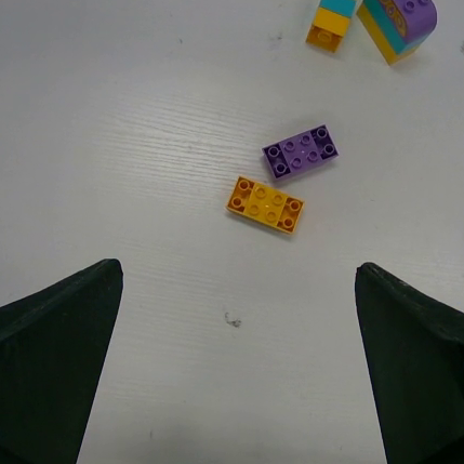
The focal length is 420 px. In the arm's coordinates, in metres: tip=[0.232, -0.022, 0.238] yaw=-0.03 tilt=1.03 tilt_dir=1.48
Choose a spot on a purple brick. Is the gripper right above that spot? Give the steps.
Purple brick: at (302, 153)
Where the gripper would land: (219, 278)
Error right in the picture ≈ 0.072 m
Error up in the picture ≈ 0.111 m
Picture right, in the arm's axes = (cos(yaw), sin(yaw)) = (cos(-0.03), sin(-0.03)) = (1.000, -0.030)
Picture up, in the arm's axes = (-sin(yaw), cos(yaw)) = (0.030, 1.000)
Move = error right · picture right + error up · picture up = 0.072 · (1.000, -0.030) + 0.111 · (0.030, 1.000) = (0.075, 0.109) m
Goal = tip + move = (0.232, -0.022) + (0.075, 0.109) = (0.307, 0.087) m
Length of the move = √(0.075² + 0.109²) = 0.132 m
Lined up (within 0.02 m)? 0.132 ≥ 0.02, so no
